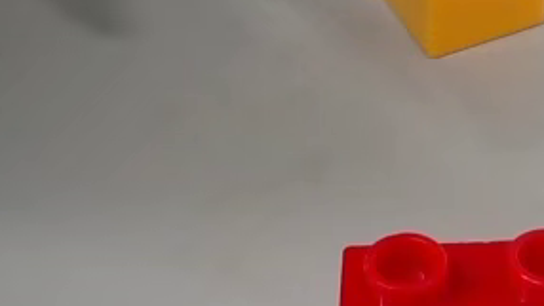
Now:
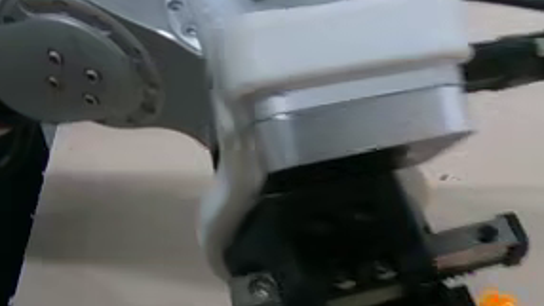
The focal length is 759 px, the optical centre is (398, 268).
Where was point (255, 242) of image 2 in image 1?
out of view
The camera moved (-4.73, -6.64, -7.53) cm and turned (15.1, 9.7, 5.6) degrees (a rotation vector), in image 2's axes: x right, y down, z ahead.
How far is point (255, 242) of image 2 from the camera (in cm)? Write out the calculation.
Same point in image 1: out of view, so can't triangulate
Estimated depth ≈ 18.5 cm
